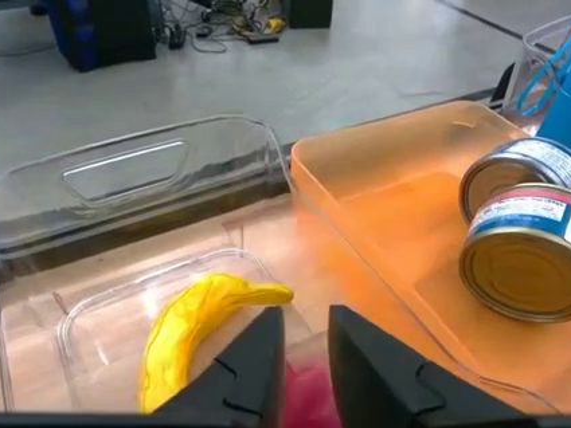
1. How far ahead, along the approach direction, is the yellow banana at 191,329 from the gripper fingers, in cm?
That'd be 11.7 cm.
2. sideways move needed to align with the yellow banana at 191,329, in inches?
2.1 in left to line up with the yellow banana at 191,329.
